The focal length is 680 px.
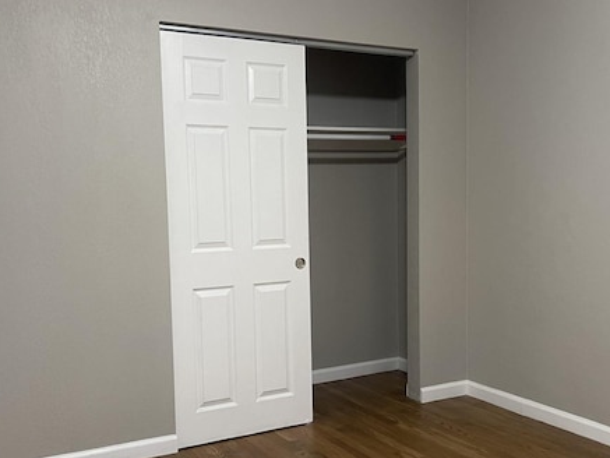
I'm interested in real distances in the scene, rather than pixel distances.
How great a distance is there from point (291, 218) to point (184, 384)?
3.42ft

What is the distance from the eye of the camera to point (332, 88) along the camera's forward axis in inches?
184

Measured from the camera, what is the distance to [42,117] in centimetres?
306

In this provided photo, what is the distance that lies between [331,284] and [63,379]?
2.04 m

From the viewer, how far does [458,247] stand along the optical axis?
4.24m

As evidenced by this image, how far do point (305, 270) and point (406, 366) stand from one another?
124 cm

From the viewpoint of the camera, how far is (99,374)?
3192mm

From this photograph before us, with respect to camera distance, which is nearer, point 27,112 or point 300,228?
point 27,112

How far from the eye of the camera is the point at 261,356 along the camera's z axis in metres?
3.66

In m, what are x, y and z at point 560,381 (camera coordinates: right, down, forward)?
(1.37, 0.82, 3.64)

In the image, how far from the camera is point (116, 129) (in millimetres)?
3217

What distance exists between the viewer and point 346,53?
4721 mm

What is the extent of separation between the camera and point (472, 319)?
4246mm

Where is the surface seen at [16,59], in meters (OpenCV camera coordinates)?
(-1.26, -0.74, 3.00)

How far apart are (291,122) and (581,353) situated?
76.5 inches

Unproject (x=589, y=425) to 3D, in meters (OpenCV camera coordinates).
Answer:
(1.45, 1.00, 3.46)

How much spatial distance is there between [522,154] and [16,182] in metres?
2.64

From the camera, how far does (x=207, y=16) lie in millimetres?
3408

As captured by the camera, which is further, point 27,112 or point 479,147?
point 479,147

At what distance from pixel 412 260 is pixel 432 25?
139 centimetres
